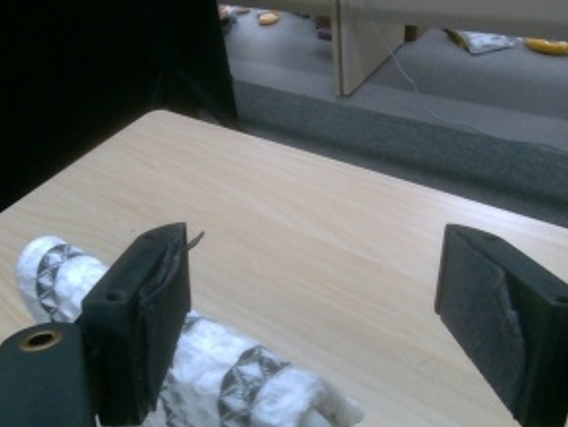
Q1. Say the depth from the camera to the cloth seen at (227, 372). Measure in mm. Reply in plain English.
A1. The z-distance from the camera to the cloth seen at (227, 372) is 129 mm.

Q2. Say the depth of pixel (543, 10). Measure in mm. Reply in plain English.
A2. The z-distance from the camera to pixel (543, 10) is 1237 mm.

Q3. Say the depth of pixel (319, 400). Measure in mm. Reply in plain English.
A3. The z-distance from the camera to pixel (319, 400) is 129 mm.

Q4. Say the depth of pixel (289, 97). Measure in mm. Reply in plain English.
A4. The z-distance from the camera to pixel (289, 97) is 1850 mm.

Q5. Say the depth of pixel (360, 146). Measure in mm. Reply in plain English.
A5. The z-distance from the camera to pixel (360, 146) is 1544 mm.

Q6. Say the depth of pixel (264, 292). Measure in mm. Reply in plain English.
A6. The z-distance from the camera to pixel (264, 292) is 390 mm.

